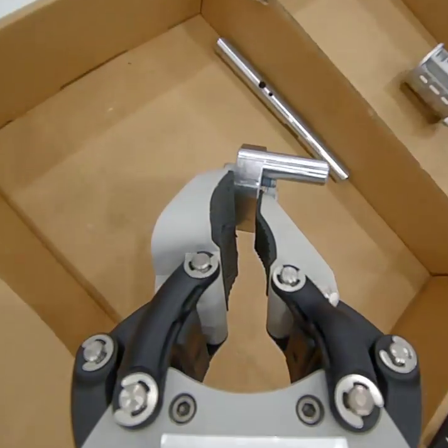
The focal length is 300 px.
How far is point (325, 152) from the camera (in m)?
0.24
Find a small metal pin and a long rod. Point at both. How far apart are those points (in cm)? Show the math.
Small metal pin: pixel (281, 171), depth: about 13.1 cm
Long rod: pixel (281, 107), depth: about 24.0 cm
Gap in the image plane: about 6.3 cm
Depth gap = 24.0 - 13.1 = 10.9 cm
Straight-line distance = sqrt(gap in the image plane^2 + depth gap^2) = sqrt(6.3^2 + 10.9^2) = 12.6 cm
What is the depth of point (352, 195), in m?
0.25
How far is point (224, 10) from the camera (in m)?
0.23
